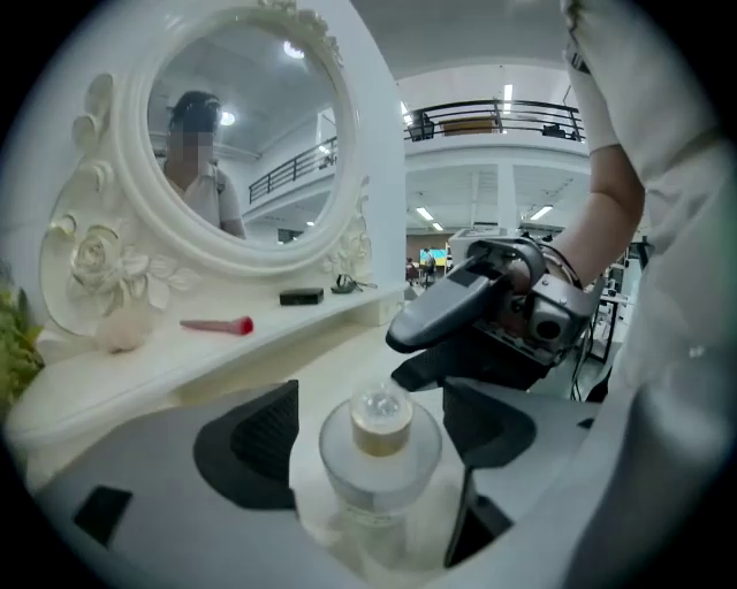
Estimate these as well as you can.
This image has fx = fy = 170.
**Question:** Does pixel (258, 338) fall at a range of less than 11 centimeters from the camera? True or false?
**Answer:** false

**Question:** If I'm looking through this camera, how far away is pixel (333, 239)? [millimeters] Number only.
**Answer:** 379

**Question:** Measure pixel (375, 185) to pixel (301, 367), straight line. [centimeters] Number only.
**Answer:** 59.6

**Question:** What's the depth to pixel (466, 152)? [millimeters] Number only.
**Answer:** 1967

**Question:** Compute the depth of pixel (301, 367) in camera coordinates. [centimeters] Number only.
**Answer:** 24.1

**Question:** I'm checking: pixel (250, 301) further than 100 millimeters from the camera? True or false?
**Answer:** true

